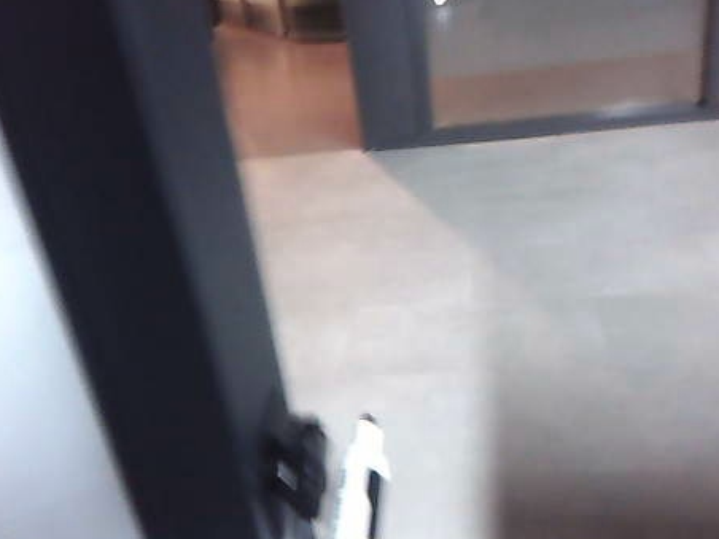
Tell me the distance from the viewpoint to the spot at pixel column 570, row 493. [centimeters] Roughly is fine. 137 centimeters or so.
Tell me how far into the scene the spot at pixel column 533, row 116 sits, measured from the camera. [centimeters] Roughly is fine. It's about 303 centimeters away.
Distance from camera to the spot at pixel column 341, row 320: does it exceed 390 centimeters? nope
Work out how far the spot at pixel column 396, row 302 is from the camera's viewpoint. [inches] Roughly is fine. About 81 inches.
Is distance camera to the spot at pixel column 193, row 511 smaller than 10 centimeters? nope
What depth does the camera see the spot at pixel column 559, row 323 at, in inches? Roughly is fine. Somewhere near 74 inches.
